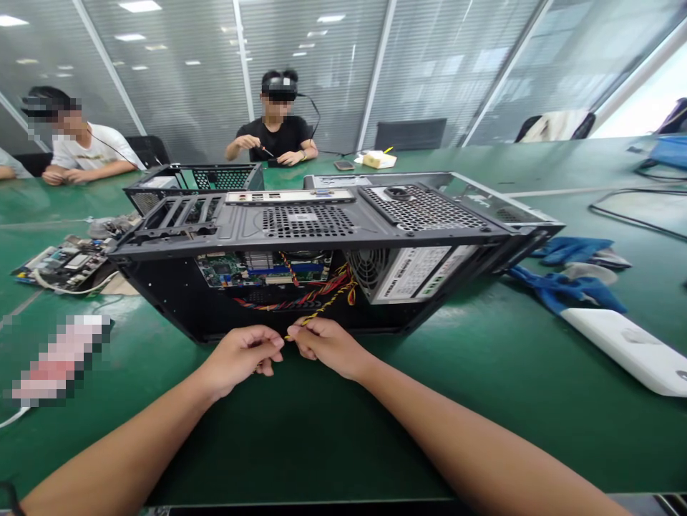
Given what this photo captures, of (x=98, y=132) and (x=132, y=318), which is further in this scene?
(x=98, y=132)

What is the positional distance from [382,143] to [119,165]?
5.749 feet

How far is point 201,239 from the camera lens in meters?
0.170

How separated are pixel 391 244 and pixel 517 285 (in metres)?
0.494

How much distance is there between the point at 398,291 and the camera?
300 mm

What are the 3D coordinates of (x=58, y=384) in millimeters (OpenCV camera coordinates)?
(-374, 229, 194)

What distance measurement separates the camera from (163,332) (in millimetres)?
315

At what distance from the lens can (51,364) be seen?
240 millimetres

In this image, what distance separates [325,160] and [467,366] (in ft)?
4.647

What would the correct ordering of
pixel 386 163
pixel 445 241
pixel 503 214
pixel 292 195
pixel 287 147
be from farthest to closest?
pixel 287 147 > pixel 386 163 > pixel 503 214 > pixel 292 195 > pixel 445 241

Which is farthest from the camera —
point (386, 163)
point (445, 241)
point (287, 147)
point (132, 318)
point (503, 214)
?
point (287, 147)

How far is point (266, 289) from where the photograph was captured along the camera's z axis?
1.468 feet

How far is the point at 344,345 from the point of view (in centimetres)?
29.6

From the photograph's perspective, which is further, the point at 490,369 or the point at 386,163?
the point at 386,163

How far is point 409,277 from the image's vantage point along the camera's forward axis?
27.7 centimetres

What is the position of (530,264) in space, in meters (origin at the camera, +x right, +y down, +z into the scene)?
(0.407, 0.023, 0.686)

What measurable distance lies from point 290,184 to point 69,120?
4.274ft

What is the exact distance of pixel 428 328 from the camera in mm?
453

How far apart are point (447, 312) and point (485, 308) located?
0.250 ft

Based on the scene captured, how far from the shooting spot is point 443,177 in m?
0.789

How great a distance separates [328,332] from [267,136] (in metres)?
1.567

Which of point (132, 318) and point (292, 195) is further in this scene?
point (132, 318)

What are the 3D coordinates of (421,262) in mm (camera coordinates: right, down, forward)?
(71, 7, 258)
